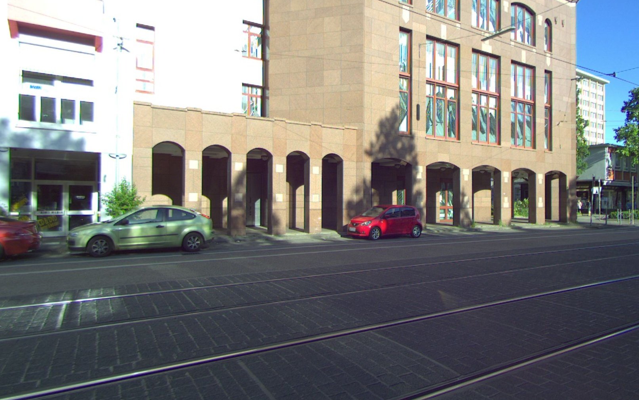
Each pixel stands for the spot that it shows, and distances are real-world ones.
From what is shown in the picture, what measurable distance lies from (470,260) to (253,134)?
1032 centimetres

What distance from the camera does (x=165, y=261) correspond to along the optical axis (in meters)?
11.9

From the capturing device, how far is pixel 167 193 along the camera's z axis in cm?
1891

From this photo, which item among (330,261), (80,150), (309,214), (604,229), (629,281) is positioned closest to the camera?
(629,281)

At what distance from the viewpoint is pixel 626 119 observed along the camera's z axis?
43.8 metres

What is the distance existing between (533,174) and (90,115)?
2597 cm

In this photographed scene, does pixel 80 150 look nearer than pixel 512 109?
Yes

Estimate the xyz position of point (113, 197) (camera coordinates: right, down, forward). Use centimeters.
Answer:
(-717, -9, 1385)

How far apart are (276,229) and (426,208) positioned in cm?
1226

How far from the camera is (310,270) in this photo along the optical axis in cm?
938

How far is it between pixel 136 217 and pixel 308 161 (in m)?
7.82

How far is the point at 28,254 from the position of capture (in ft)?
36.0

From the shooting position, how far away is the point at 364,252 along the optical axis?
1279 centimetres

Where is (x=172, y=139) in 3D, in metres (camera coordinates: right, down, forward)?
(-5.58, -2.20, 14.95)

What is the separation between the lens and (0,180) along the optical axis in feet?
41.2

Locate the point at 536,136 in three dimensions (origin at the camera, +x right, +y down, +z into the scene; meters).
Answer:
(14.92, -4.19, 26.23)

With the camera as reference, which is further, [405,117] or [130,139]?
[405,117]

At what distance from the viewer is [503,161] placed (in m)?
24.5

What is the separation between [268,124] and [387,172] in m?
9.49

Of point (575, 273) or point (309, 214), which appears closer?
point (575, 273)

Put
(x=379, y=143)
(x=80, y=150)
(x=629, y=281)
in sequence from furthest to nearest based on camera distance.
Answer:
(x=379, y=143), (x=80, y=150), (x=629, y=281)

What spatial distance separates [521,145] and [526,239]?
1195 cm

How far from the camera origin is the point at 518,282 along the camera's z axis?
282 inches
